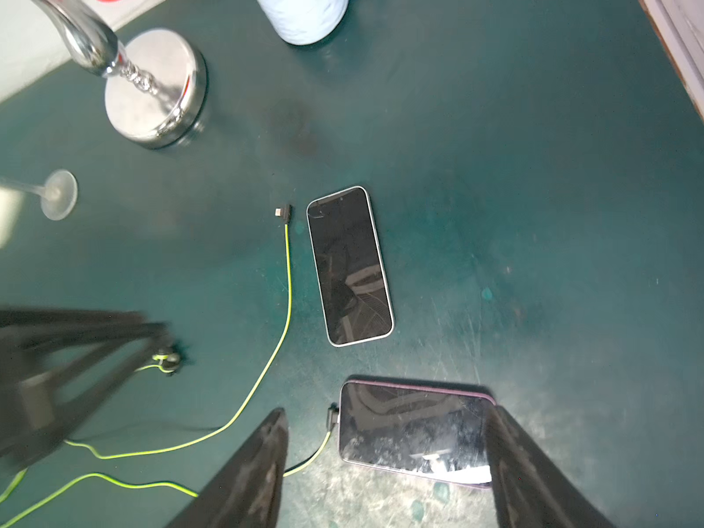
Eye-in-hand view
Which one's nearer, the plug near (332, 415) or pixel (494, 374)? pixel (494, 374)
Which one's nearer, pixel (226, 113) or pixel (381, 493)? pixel (381, 493)
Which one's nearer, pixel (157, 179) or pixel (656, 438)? pixel (656, 438)
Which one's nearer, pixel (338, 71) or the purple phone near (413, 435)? the purple phone near (413, 435)
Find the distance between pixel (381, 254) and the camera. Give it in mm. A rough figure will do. approx. 309 mm
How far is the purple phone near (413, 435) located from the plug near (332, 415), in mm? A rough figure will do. approx. 83 mm
